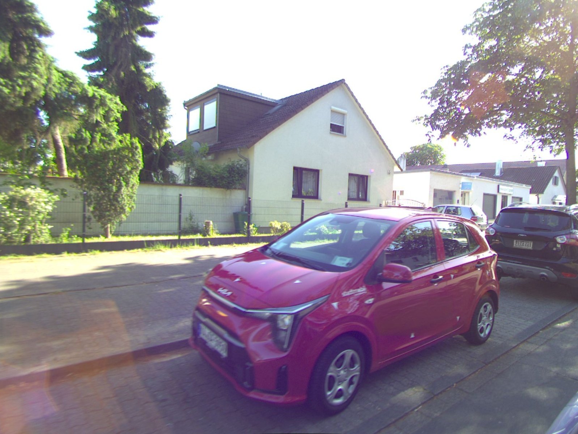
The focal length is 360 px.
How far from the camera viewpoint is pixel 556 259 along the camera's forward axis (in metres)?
6.01

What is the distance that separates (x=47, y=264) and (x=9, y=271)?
1.96 feet

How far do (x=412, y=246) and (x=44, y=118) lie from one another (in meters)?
9.27

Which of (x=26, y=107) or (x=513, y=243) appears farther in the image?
(x=26, y=107)

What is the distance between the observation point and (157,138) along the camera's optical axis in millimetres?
13201

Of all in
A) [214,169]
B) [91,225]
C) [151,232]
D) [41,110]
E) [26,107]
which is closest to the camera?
[26,107]

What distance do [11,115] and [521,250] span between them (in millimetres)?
10961

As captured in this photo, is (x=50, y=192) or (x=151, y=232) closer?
(x=50, y=192)

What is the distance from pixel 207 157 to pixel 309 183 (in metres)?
4.51

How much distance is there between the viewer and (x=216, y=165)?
42.0 ft

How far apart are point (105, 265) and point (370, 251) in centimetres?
488

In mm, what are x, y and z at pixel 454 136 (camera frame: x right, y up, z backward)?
(6150, 2862, -13064)

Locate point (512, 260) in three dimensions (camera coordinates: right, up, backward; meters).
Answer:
(4.61, -0.87, -7.22)

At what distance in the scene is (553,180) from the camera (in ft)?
117

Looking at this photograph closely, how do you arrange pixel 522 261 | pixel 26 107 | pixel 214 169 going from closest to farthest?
pixel 522 261 < pixel 26 107 < pixel 214 169

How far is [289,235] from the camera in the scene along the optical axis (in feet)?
12.9

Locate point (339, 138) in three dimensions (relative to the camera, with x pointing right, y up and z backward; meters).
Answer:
(2.26, 3.36, -15.89)

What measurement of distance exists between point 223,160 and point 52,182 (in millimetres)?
7100

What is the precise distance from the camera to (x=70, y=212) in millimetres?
10201

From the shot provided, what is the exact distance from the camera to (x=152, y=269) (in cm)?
649

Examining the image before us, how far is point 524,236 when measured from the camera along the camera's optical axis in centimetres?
647

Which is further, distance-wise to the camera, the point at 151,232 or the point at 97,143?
the point at 151,232

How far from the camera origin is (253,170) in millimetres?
13257
